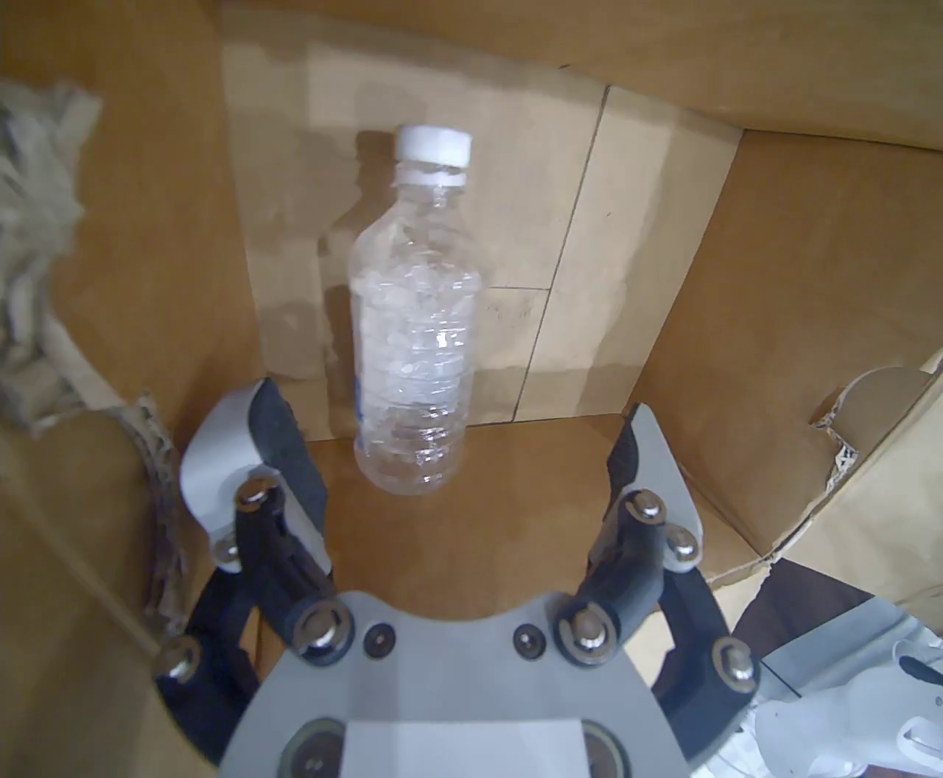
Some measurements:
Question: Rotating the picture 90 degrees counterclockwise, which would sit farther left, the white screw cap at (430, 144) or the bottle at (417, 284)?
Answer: The white screw cap

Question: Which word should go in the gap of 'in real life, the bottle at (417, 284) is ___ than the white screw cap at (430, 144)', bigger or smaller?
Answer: Bigger

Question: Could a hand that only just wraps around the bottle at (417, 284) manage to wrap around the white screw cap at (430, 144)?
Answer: Yes

